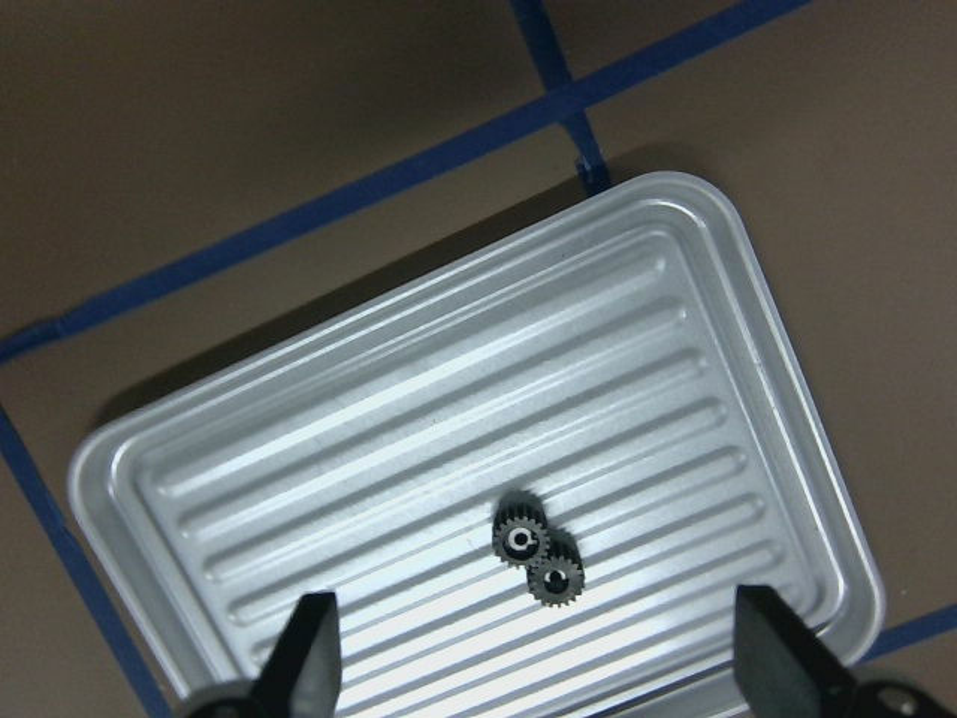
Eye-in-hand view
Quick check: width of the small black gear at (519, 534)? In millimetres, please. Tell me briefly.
About 20 mm across.
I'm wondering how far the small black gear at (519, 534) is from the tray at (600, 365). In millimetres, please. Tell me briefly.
Just about 70 mm.
